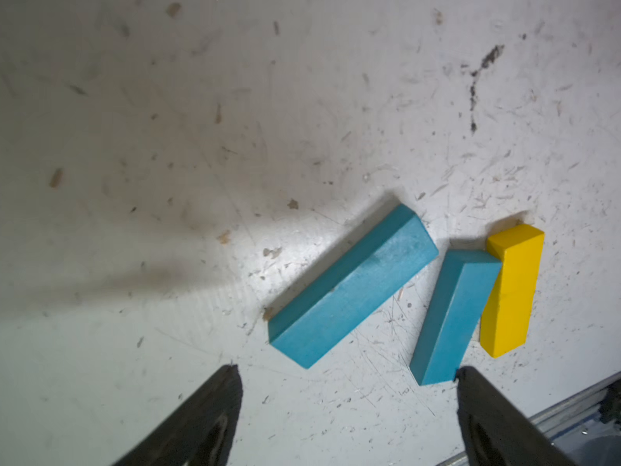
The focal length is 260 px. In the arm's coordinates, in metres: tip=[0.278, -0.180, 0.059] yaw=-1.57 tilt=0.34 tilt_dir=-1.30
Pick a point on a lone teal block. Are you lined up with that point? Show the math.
Lone teal block: at (352, 286)
Spot straight below the gripper: (324, 313)
Offset right in the image ~ 0.015 m
Offset up in the image ~ 0.012 m
Image right, in the arm's axes = (cos(yaw), sin(yaw)) = (cos(-1.57), sin(-1.57)) = (0.001, -1.000)
Image up, in the arm's axes = (-sin(yaw), cos(yaw)) = (1.000, 0.001)
Move = offset right * image right + offset up * image up = 0.015 * (0.001, -1.000) + 0.012 * (1.000, 0.001) = (0.012, -0.015) m
Goal = tip + move = (0.278, -0.180) + (0.012, -0.015) = (0.290, -0.195) m
Length of the move = sqrt(0.012**2 + (-0.015)**2) = 0.019 m
Lined up (within 0.02 m)? 0.019 < 0.02, so yes
